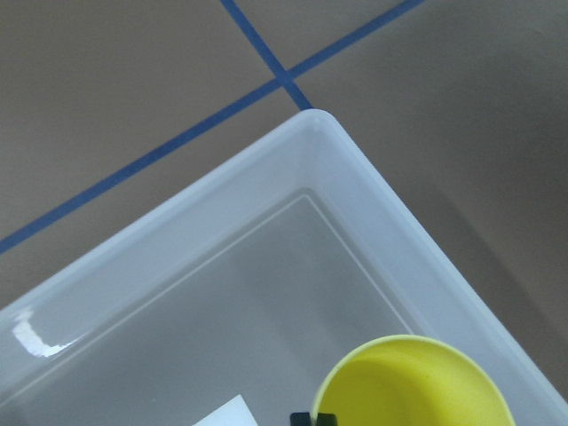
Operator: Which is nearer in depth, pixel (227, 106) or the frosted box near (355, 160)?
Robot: That would be the frosted box near (355, 160).
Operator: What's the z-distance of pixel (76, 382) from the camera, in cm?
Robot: The camera is 28.3cm from pixel (76, 382).
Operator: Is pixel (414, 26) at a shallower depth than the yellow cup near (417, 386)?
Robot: No.
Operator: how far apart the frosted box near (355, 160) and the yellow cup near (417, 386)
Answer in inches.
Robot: About 5.0in, straight-line.
